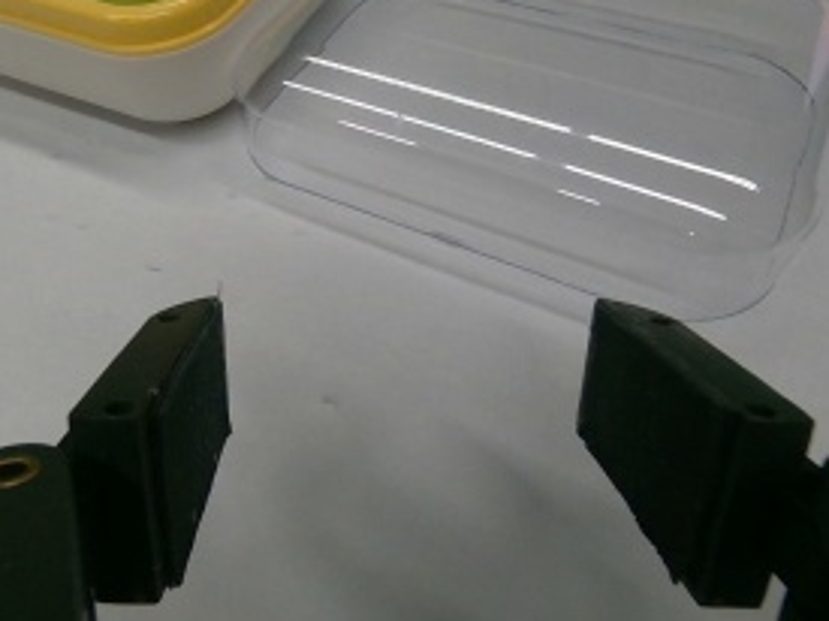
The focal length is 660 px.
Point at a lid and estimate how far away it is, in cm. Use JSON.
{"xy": [574, 125], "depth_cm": 16.7}
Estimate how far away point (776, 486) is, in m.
0.07
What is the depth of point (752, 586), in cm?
7.2
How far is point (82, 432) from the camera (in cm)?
6.8
